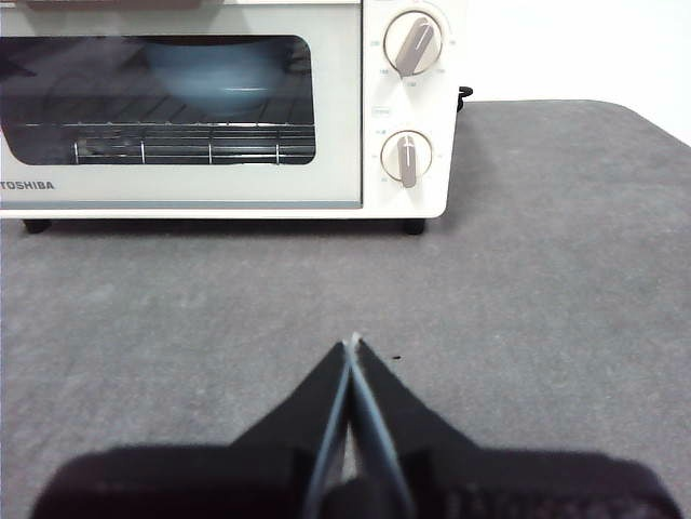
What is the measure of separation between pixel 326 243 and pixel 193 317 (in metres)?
0.123

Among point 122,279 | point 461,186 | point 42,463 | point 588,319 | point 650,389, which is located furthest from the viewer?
point 461,186

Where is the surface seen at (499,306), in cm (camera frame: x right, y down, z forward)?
(9.8, 3.3, 33.0)

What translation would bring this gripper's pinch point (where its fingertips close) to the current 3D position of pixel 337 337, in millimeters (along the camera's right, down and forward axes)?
(-10, 24, 170)

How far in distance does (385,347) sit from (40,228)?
0.308m

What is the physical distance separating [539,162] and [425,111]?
25.9cm

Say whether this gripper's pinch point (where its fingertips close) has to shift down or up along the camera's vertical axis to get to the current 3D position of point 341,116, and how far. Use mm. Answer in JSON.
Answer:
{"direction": "up", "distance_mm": 123}

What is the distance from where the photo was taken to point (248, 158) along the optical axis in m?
0.355

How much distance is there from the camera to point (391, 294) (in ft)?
1.114

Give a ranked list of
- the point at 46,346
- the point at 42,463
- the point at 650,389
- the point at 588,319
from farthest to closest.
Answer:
the point at 588,319, the point at 46,346, the point at 650,389, the point at 42,463

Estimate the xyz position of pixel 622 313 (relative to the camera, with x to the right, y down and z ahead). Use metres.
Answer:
(0.178, 0.037, 0.325)

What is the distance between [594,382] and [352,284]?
16.3 cm

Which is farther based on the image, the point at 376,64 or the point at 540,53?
the point at 540,53

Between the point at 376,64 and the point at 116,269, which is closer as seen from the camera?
the point at 376,64

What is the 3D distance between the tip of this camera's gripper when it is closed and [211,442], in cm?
14.4

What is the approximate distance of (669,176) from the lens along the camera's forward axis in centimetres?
50.7

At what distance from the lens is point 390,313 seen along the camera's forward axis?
324 millimetres

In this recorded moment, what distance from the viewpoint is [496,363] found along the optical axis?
286mm

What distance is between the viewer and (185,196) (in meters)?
0.371

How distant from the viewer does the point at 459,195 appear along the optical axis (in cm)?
46.8

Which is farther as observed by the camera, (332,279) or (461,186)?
(461,186)

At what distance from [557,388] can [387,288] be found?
0.416ft

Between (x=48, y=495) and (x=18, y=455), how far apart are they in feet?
0.765

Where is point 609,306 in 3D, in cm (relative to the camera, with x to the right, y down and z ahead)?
(17.2, 3.3, 33.0)

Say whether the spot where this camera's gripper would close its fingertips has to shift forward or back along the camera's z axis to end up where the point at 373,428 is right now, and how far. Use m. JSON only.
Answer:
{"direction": "back", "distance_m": 0.042}

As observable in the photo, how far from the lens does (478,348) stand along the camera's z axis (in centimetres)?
29.6

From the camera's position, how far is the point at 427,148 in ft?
1.127
